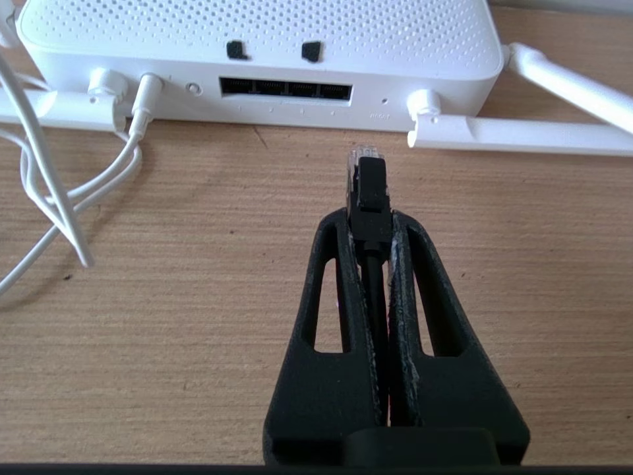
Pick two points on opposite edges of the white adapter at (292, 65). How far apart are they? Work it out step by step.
True size ≈ 18.7 cm
Endpoints: (37, 65), (503, 65)
Size in pixels = 503 - 37 = 466 px
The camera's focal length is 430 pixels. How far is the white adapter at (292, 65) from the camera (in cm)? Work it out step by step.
Depth = focal length · true size / size in pixels = 430 · 18.7 / 466 = 17.3 cm
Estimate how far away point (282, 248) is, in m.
0.164
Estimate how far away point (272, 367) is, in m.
0.142
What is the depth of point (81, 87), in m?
0.173
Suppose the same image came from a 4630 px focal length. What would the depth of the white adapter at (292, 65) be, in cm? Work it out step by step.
Depth = focal length · true size / size in pixels = 4630 · 18.7 / 466 = 185.8 cm
